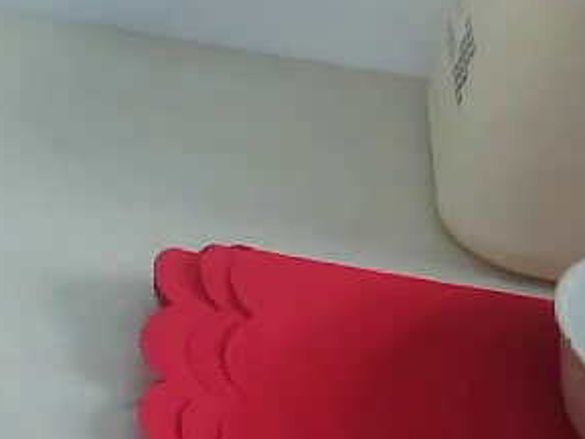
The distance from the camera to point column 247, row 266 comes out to 42.8 centimetres.
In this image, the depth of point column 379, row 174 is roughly 55.3 centimetres.
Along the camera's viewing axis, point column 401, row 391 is 38.5 centimetres out.
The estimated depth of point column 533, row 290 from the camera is 48.3 centimetres.
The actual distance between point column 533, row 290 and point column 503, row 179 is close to 5.9 centimetres.
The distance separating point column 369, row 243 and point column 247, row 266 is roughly 8.5 centimetres.
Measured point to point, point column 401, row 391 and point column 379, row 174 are 19.1 centimetres apart.
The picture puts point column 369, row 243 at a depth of 49.2 centimetres.
